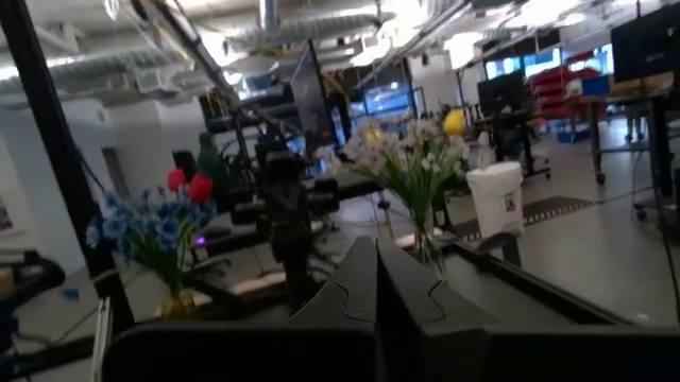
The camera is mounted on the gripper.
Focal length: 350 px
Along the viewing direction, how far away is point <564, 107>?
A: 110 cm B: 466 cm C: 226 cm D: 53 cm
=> B
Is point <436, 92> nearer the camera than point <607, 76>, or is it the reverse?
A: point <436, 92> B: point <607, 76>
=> B
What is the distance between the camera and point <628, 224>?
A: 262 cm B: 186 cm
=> A
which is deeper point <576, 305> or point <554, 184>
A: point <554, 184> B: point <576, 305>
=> A
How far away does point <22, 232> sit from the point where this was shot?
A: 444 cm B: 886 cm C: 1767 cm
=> A
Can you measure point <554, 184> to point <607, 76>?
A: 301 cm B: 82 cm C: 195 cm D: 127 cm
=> D
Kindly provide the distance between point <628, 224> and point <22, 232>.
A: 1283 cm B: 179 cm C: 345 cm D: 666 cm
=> D
